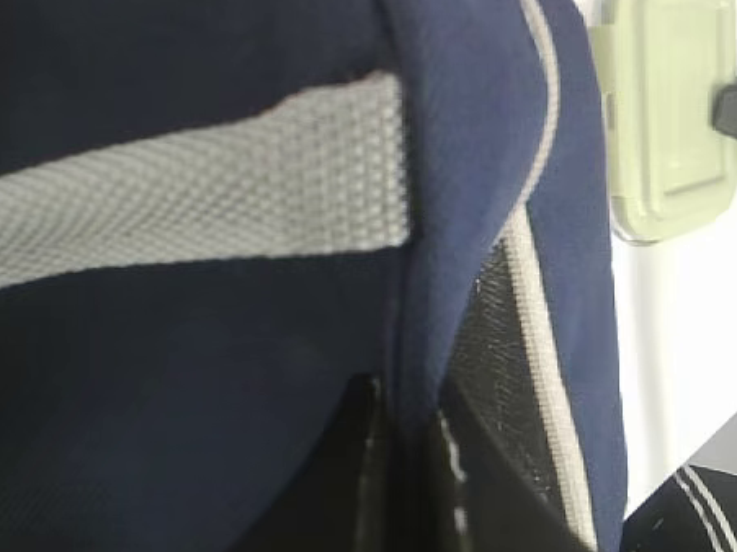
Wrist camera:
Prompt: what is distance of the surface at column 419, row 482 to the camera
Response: ~96 millimeters

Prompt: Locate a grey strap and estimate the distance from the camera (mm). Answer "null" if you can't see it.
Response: column 165, row 191, 92 millimeters

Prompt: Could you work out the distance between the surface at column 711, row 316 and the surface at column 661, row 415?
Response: ~117 millimeters

